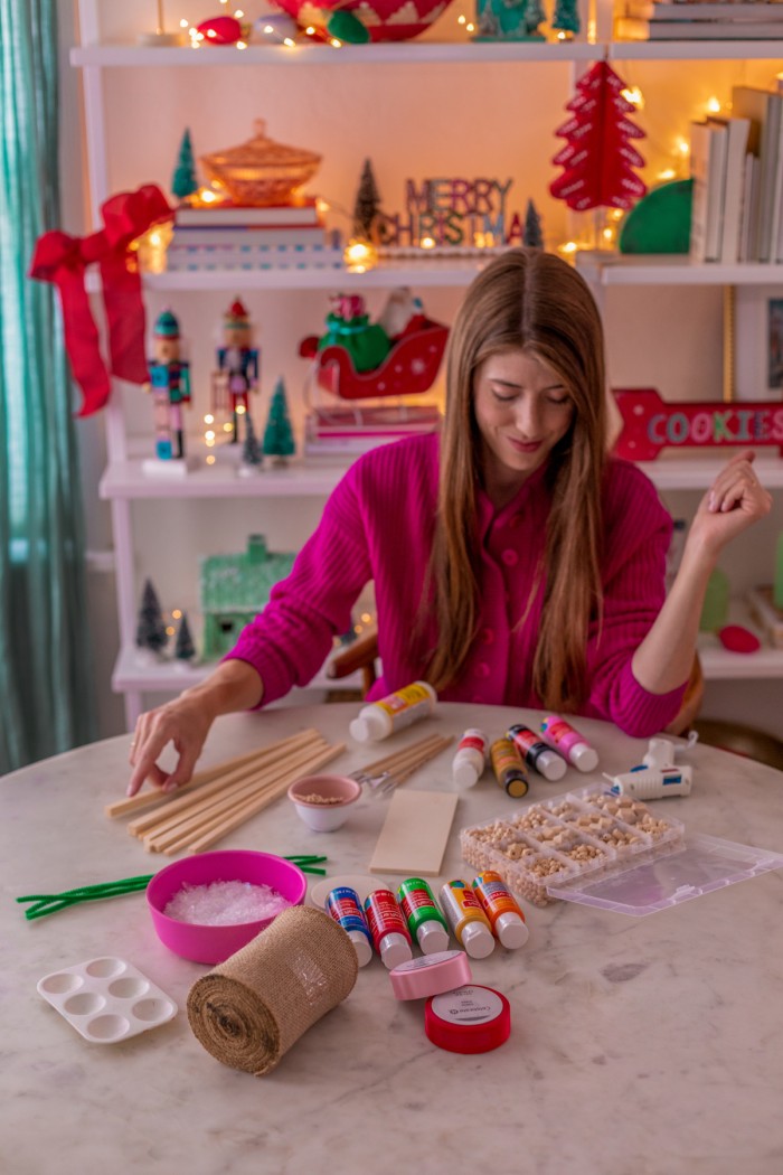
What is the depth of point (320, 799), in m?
1.477
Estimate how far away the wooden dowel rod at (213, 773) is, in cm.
157.8
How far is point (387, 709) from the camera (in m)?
1.715
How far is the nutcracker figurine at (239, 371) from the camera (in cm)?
263.7
